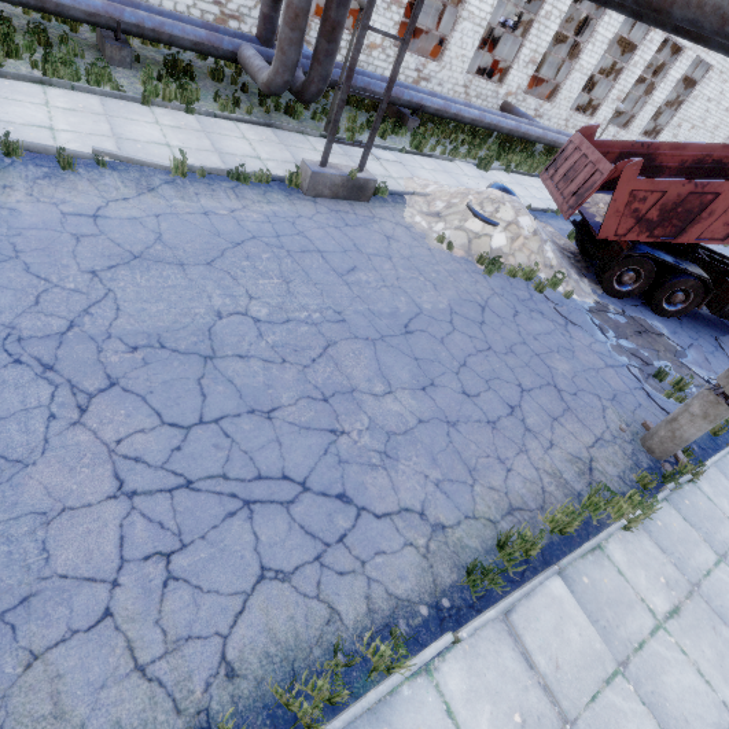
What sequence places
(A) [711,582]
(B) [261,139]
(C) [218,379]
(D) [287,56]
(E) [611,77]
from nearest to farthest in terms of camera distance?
(C) [218,379], (A) [711,582], (D) [287,56], (B) [261,139], (E) [611,77]

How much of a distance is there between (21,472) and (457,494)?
4513 millimetres

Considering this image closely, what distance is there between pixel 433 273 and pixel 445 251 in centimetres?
115

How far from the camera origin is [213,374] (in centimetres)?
542

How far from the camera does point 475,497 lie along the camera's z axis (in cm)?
554

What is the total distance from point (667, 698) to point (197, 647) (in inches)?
186

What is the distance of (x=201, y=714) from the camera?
3277 mm

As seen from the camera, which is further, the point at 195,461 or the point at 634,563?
the point at 634,563

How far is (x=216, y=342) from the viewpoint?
5.78 m

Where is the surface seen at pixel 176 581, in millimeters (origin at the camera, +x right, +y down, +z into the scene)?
(-1594, 1835, 3788)

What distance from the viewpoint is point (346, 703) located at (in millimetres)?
3487

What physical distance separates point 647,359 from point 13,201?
12.2 meters

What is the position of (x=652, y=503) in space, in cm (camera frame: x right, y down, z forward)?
(398, 191, 612)

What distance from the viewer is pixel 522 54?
2144 centimetres

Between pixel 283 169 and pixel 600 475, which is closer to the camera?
pixel 600 475

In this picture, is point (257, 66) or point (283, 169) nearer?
point (283, 169)

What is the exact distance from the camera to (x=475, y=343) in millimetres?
7957

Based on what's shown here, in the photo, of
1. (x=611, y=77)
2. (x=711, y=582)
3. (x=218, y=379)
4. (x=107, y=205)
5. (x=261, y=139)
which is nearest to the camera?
(x=218, y=379)

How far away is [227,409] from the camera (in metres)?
5.13

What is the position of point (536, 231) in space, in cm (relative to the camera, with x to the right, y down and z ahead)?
(443, -344, 1122)

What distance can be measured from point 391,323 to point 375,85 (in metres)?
11.2

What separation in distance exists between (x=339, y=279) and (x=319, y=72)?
6.46 m

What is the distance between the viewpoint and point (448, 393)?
265 inches
